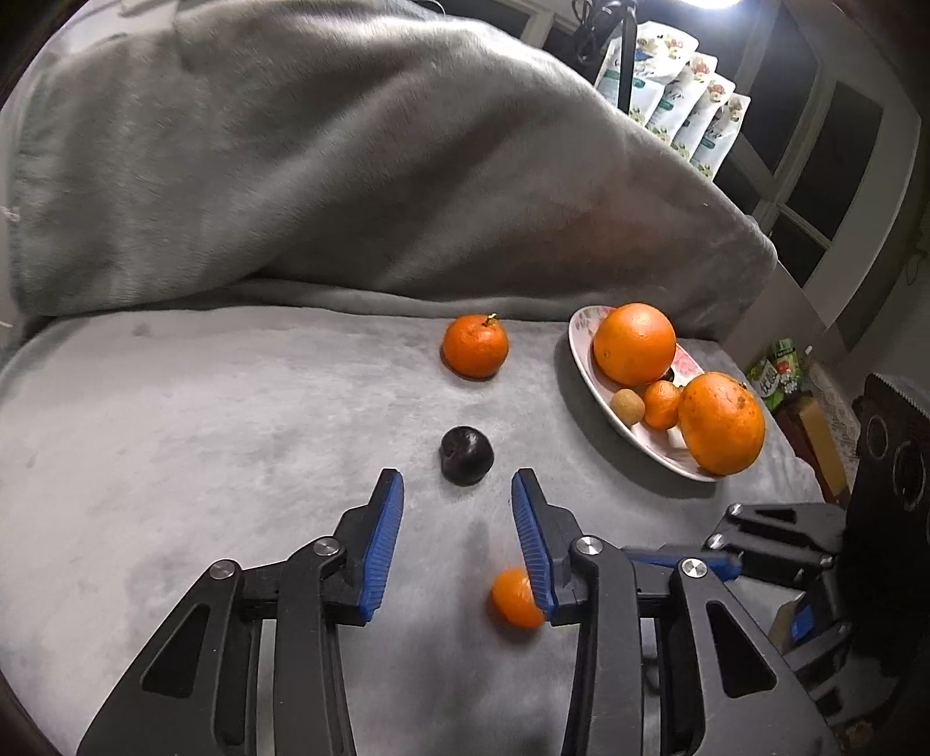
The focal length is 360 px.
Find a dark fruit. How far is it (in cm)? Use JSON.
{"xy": [466, 455], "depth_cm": 16.4}
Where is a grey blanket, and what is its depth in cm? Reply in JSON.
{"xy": [356, 156], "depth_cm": 15.4}
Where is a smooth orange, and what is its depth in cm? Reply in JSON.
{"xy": [634, 342], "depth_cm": 23.2}
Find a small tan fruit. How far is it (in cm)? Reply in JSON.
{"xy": [628, 405], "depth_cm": 22.5}
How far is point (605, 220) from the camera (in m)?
0.241
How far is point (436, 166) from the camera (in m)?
0.183
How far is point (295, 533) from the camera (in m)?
0.128
